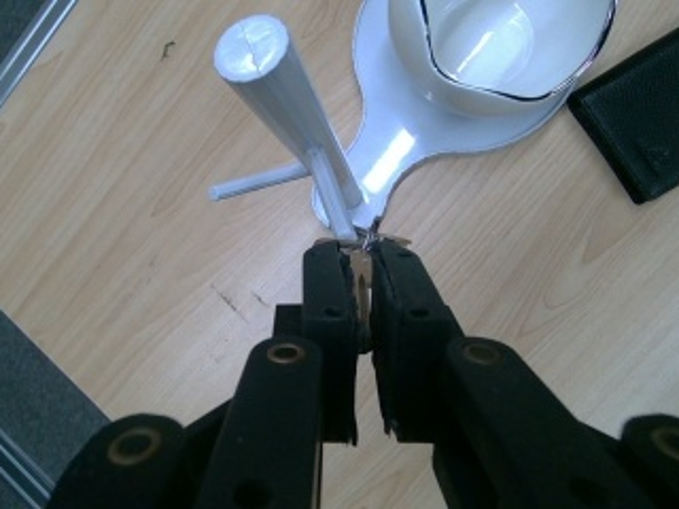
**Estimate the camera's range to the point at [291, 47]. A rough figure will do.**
about 12 cm

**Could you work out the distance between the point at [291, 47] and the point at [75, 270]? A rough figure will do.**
about 35 cm

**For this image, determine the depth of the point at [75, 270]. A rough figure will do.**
about 39 cm

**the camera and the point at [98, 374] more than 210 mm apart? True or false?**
true

